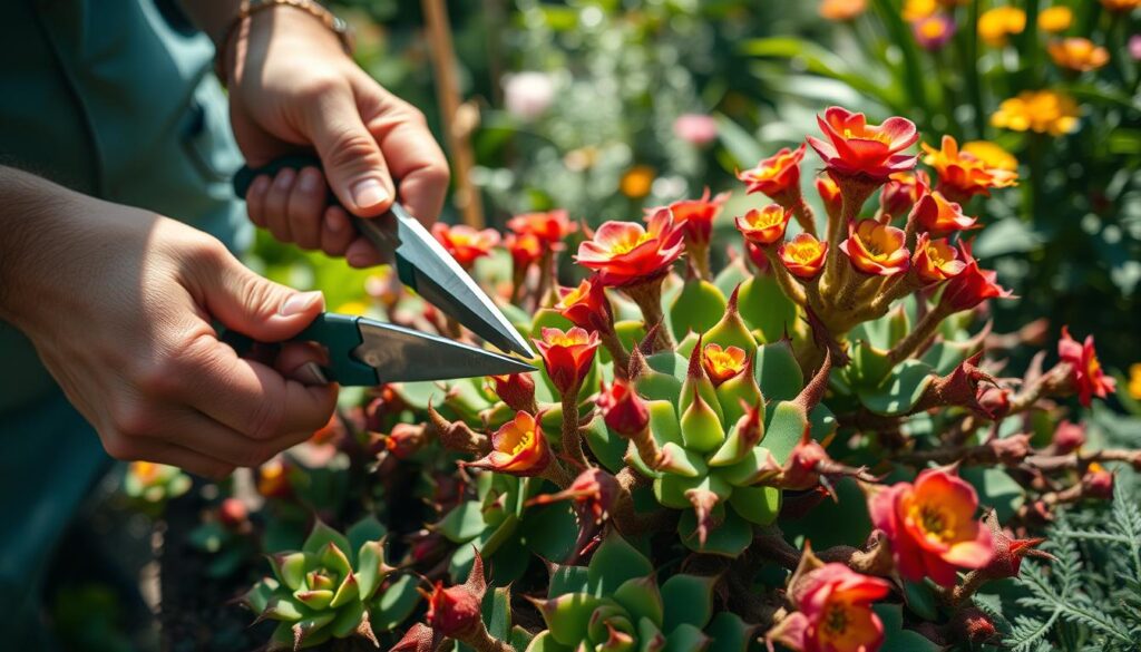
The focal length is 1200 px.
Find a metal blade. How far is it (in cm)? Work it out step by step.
Pixel: (426, 357)
Endpoints: (358, 347), (533, 370)
Size in pixels = √((533 - 358)² + (370 - 347)²) = 177 px
Actual size ≈ 9.3 cm
Distance from the camera = focal length · actual size / size in pixels = 1200 · 9.3 / 177 = 63.1 cm
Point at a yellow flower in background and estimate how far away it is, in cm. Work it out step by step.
Pixel: (1037, 113)
Endpoints: (991, 117), (1078, 112)
Size in pixels = √((1078 - 991)² + (117 - 112)²) = 87 px
Actual size ≈ 6.5 cm
Distance from the camera = focal length · actual size / size in pixels = 1200 · 6.5 / 87 = 89.7 cm
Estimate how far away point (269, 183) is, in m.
0.770
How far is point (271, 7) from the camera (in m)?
0.813
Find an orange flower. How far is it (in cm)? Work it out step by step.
Pixel: (933, 526)
Endpoints: (888, 487), (981, 567)
Size in pixels = √((981 - 888)² + (567 - 487)²) = 123 px
Actual size ≈ 4.9 cm
Distance from the camera = focal length · actual size / size in pixels = 1200 · 4.9 / 123 = 47.8 cm
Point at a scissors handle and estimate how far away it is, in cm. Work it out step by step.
Pixel: (302, 161)
Endpoints: (243, 166), (398, 239)
Size in pixels = √((398 - 243)² + (239 - 166)²) = 171 px
Actual size ≈ 10.5 cm
Distance from the camera = focal length · actual size / size in pixels = 1200 · 10.5 / 171 = 73.7 cm
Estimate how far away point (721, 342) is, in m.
0.572
